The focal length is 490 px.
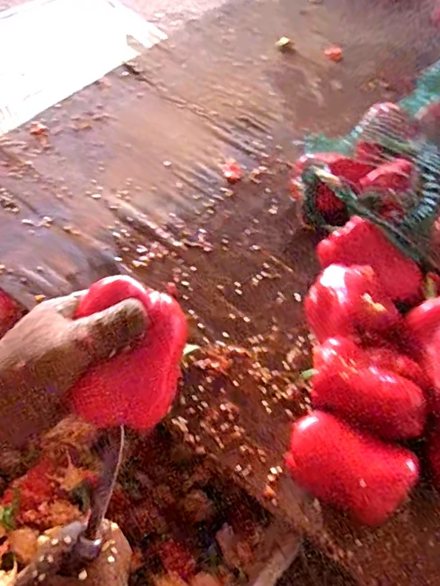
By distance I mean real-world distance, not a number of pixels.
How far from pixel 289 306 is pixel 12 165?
17.26 inches

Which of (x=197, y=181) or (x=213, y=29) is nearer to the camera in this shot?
(x=197, y=181)

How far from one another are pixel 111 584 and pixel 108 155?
23.03 inches

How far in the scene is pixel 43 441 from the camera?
1.951ft

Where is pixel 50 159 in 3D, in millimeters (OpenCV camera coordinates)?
(-248, -194, 706)

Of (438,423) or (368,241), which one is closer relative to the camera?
(438,423)

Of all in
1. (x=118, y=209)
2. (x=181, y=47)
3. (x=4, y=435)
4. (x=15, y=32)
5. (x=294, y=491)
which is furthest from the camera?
(x=15, y=32)

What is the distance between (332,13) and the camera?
101.3 cm

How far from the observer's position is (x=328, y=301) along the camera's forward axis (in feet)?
1.845

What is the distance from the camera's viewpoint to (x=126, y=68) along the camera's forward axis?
0.849m

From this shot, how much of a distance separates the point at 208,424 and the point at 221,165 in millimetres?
402

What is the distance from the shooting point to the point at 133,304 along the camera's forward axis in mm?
331

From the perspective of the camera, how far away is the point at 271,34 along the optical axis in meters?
0.950

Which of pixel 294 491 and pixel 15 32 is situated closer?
pixel 294 491

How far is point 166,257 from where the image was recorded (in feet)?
2.070

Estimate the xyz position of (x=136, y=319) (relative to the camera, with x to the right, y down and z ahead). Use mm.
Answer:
(-58, 19, 329)

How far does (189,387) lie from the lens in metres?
0.535

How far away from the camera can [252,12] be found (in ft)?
3.246

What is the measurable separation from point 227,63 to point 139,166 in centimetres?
30.8

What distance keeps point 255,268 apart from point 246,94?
0.367m

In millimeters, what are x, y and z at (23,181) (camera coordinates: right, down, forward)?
(-275, -155, 672)

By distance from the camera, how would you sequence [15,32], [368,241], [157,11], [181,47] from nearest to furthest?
[368,241] < [181,47] < [15,32] < [157,11]

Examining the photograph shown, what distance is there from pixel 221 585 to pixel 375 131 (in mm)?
617
